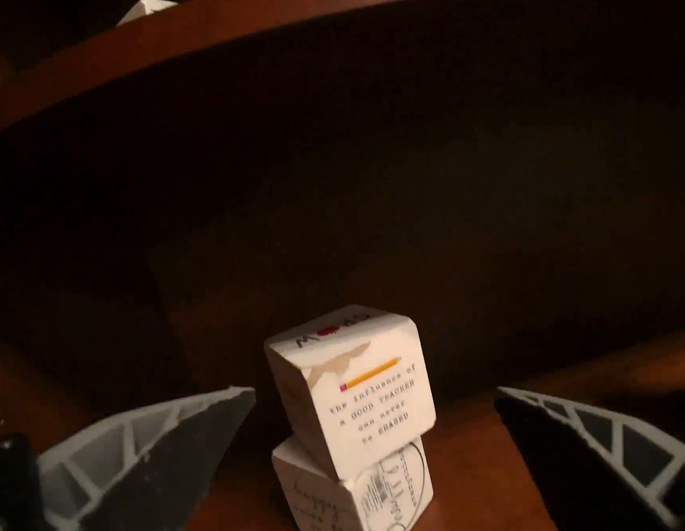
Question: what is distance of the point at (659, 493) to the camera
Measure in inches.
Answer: 2.0 inches from the camera.

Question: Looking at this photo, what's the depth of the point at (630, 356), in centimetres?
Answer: That's 37.1 centimetres.

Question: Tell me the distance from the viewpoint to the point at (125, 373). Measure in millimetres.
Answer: It's roughly 321 millimetres from the lens.

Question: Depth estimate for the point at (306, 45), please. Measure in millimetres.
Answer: The camera is 141 millimetres from the point at (306, 45).

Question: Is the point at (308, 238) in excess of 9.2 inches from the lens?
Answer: yes

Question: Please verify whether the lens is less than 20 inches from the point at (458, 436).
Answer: yes

